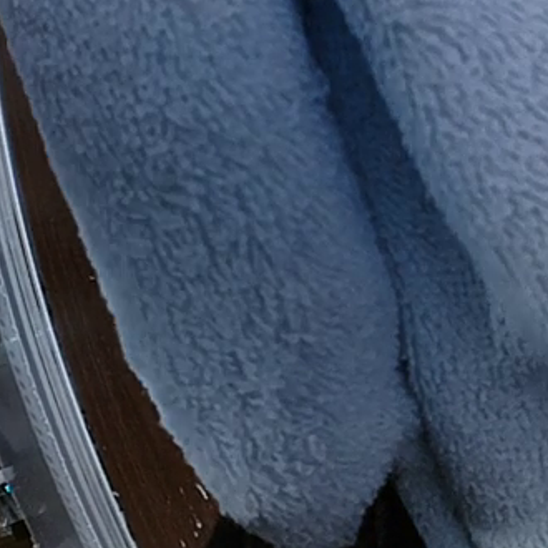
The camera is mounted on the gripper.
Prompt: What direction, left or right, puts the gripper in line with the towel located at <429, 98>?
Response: right

